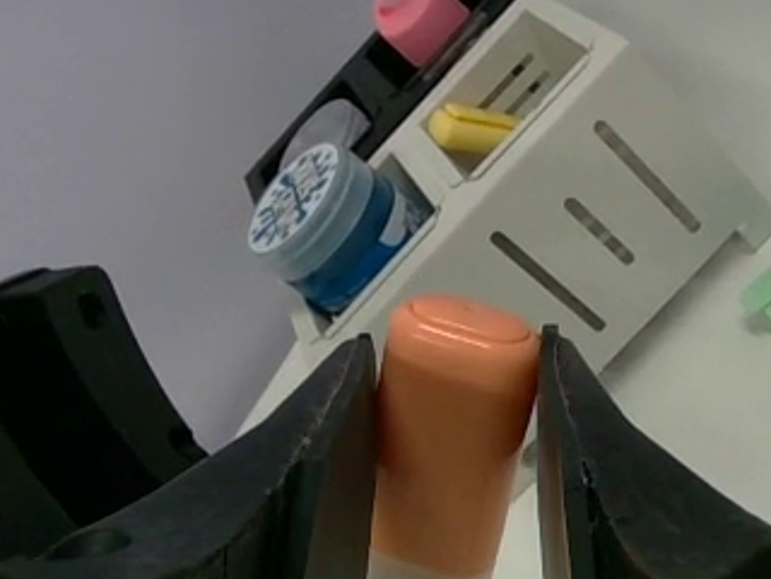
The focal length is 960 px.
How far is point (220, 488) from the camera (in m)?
0.09
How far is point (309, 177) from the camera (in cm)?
41.5
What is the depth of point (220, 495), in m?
0.09
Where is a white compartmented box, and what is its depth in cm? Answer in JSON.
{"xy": [608, 199], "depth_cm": 40.4}
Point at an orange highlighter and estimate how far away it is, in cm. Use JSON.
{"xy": [456, 375], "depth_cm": 13.4}
